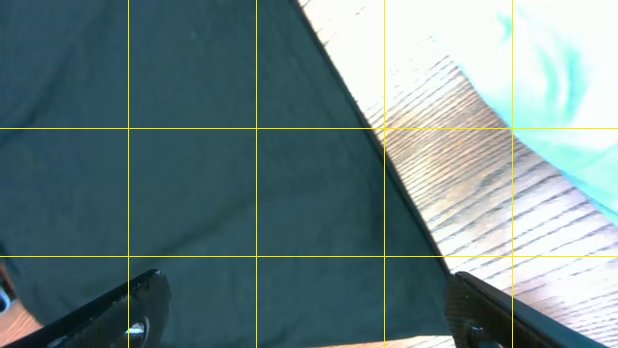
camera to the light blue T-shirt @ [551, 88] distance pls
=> That's 155 mm.
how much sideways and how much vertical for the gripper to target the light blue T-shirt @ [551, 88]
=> 122 mm to the right and 45 mm up, roughly.
